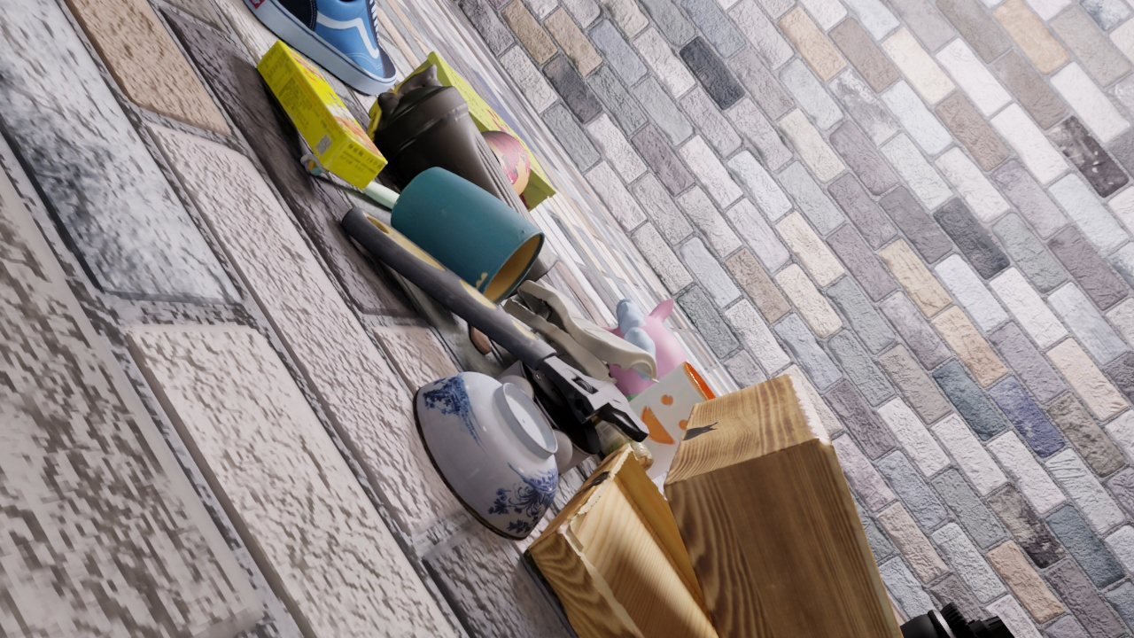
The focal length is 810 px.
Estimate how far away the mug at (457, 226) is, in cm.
66.3
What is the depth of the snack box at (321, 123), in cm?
59.8
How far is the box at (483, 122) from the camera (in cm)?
105.9
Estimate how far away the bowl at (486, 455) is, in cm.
50.0
